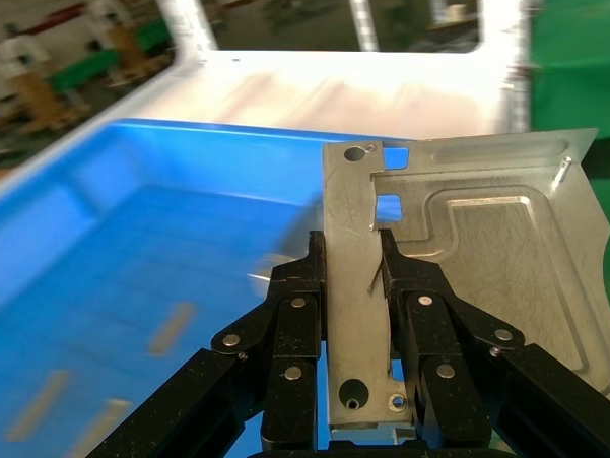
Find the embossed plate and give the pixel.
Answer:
(498, 262)

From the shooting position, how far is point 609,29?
1.179 metres

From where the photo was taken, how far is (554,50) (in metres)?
1.167

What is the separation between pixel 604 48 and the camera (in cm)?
109.9

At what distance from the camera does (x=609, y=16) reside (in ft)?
4.124

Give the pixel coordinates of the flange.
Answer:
(355, 253)

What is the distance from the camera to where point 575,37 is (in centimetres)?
120.0

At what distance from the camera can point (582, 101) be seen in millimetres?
1127
